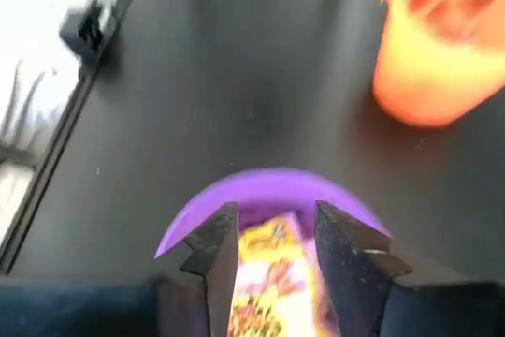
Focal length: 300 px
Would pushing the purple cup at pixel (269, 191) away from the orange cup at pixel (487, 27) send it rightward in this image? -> No.
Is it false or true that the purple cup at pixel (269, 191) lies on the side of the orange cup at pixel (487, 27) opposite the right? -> True.
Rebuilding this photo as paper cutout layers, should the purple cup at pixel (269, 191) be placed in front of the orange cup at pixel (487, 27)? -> Yes.
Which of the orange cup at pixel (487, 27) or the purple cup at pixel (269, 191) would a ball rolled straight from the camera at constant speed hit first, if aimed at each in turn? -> The purple cup.
